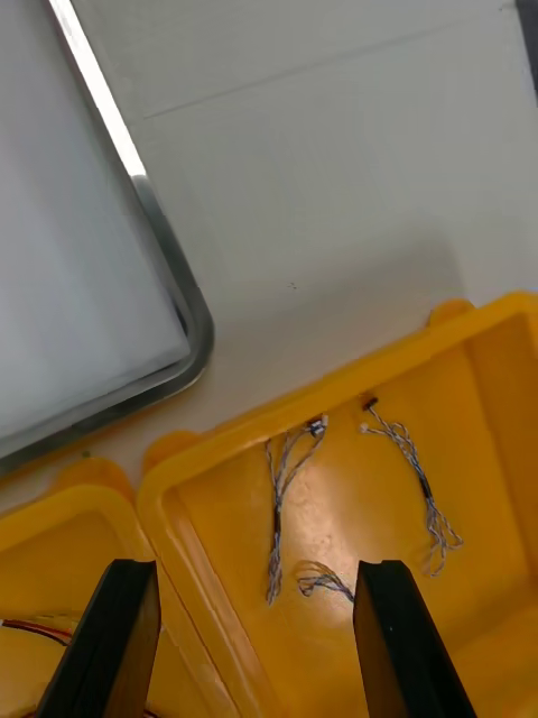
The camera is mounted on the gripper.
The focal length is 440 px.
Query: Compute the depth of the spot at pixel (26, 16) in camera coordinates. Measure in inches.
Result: about 10.2 inches
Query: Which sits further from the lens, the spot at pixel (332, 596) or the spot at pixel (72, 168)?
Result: the spot at pixel (332, 596)
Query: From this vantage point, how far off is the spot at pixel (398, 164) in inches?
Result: about 13.4 inches
